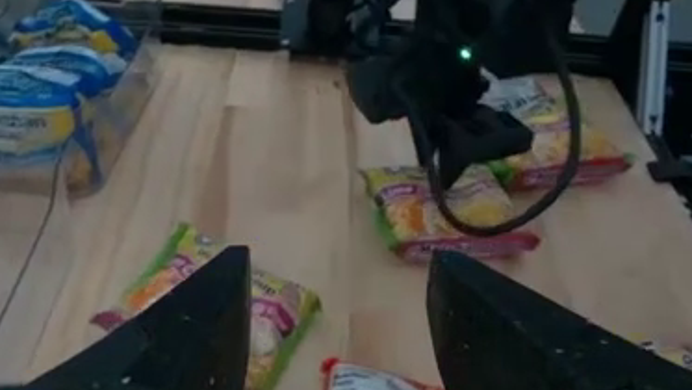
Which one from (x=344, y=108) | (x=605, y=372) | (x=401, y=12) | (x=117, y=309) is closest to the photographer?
(x=605, y=372)

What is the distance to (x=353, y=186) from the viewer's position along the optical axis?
1.913ft

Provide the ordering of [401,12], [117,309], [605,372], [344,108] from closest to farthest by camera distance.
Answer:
1. [605,372]
2. [117,309]
3. [344,108]
4. [401,12]

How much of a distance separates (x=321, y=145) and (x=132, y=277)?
24.8 centimetres

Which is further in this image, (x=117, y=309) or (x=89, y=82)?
(x=89, y=82)

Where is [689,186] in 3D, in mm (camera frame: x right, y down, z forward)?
(353, -9, 652)

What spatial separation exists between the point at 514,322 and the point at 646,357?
0.015 metres

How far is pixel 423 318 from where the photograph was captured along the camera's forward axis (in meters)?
0.484

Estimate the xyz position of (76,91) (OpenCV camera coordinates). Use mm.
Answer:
(-240, -91, 512)

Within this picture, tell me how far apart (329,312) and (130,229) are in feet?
0.653

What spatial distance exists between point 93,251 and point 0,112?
5.50 inches

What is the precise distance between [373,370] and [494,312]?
361 millimetres

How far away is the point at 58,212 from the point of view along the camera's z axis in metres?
0.529

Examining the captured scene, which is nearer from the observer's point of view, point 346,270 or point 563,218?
point 346,270

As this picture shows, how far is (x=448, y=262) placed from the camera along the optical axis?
100mm

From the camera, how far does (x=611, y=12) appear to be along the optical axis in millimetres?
865

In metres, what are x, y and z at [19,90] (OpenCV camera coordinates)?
(-0.287, -0.092, 0.500)

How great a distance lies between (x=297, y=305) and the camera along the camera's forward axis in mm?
451

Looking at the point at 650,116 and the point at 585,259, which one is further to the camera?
the point at 650,116

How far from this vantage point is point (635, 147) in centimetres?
69.7

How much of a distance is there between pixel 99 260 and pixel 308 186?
0.203m

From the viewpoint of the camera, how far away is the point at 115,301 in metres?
0.473

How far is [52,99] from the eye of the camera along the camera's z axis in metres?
0.478
